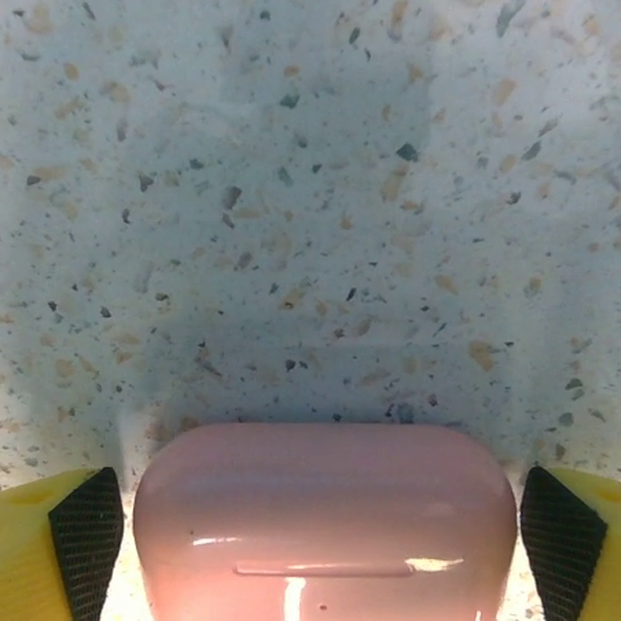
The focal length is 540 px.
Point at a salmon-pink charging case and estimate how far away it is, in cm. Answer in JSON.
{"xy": [265, 521], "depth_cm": 7.5}
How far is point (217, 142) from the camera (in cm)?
7.5
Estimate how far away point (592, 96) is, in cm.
7.2
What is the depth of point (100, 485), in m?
0.09
